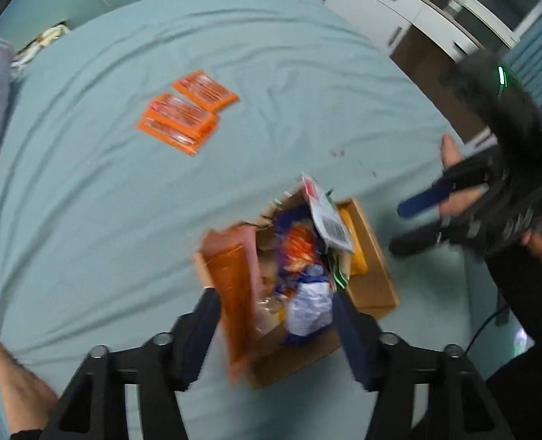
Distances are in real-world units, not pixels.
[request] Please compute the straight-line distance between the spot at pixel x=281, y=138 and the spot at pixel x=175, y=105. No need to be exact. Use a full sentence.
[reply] Taking depth into account, the spot at pixel x=281, y=138 and the spot at pixel x=175, y=105 are 174 mm apart.
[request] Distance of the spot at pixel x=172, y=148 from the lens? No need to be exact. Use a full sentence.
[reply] The camera's distance to the spot at pixel x=172, y=148 comes out to 283 mm.
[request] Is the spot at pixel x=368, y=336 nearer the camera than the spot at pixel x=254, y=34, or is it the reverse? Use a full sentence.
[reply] Of the two, the spot at pixel x=368, y=336 and the spot at pixel x=254, y=34, the one nearest the camera is the spot at pixel x=368, y=336.
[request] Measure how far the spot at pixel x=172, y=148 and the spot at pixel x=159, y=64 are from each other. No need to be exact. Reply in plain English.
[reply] Straight-line distance, the spot at pixel x=172, y=148 to the spot at pixel x=159, y=64: 221 mm.
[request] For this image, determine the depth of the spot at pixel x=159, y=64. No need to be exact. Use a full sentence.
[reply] The camera is separated from the spot at pixel x=159, y=64 by 333 mm.
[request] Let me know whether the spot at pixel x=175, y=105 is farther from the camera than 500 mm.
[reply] No.
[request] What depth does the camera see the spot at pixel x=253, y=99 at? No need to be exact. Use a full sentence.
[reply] From where the picture was taken, the spot at pixel x=253, y=99 is about 335 mm away.
